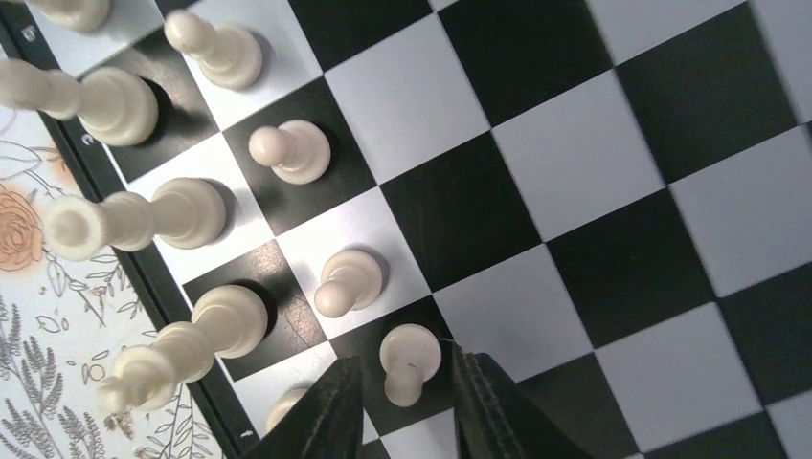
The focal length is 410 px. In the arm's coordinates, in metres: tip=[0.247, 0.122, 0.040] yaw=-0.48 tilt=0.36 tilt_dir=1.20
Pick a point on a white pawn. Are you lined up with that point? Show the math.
White pawn: pixel (410, 357)
Going straight down, the gripper lands at: (416, 379)
Offset right in the picture: about -0.001 m
Offset up in the picture: about 0.003 m
Picture right, in the arm's axes = (cos(yaw), sin(yaw)) = (cos(-0.48), sin(-0.48)) = (0.887, -0.462)
Picture up, in the arm's axes = (-sin(yaw), cos(yaw)) = (0.462, 0.887)
Move = offset right * picture right + offset up * picture up = -0.001 * (0.887, -0.462) + 0.003 * (0.462, 0.887) = (0.000, 0.003) m
Target = tip + move = (0.247, 0.122) + (0.000, 0.003) = (0.247, 0.125) m
Distance to move = sqrt(0.000^2 + 0.003^2) = 0.003 m
Lined up (within 0.02 m)? 0.003 < 0.02, so yes
